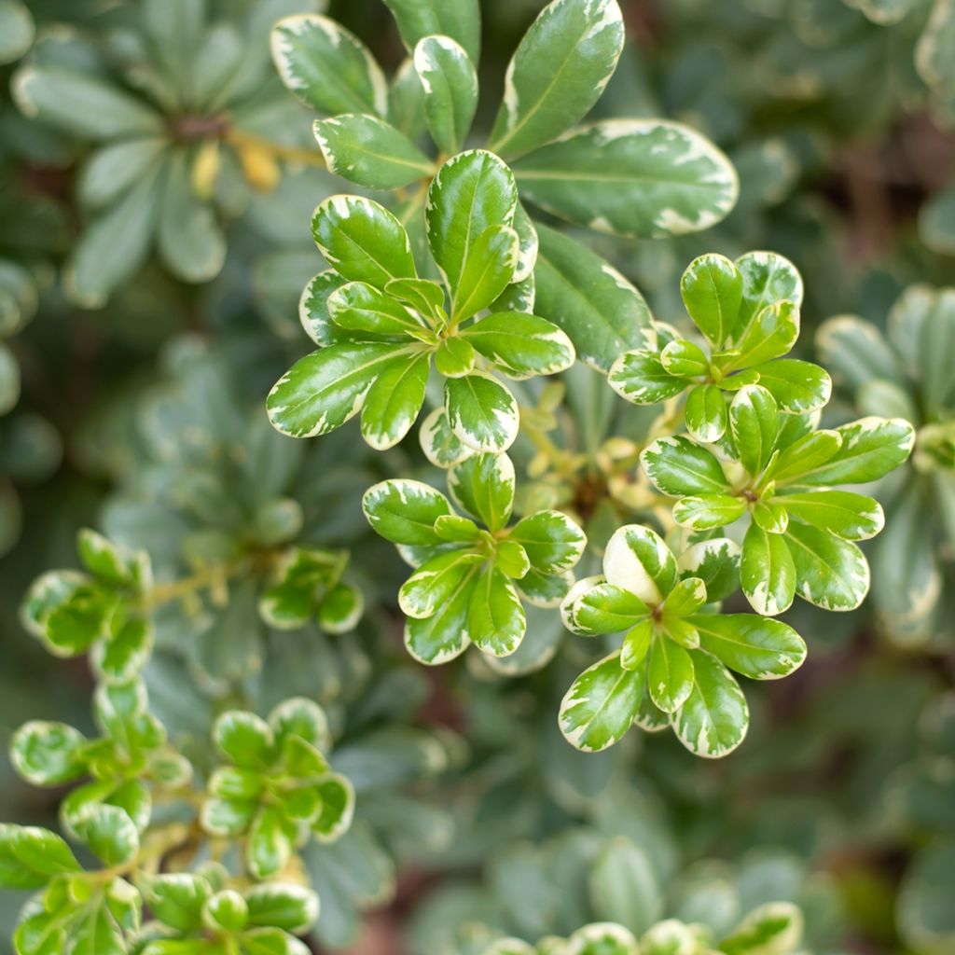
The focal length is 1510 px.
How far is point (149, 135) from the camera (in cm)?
51.4
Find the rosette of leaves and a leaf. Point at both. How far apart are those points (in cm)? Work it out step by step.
Rosette of leaves: pixel (419, 316), depth ≈ 36.0 cm
Leaf: pixel (631, 179), depth ≈ 40.3 cm
Difference in the image plane ≈ 6.9 cm
Depth difference = 40.3 − 36.0 = 4.3 cm
Distance = √(difference in the image plane² + depth difference²) = √(6.9² + 4.3²) = 8.1 cm
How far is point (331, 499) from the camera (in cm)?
47.3
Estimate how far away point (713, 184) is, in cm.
39.9
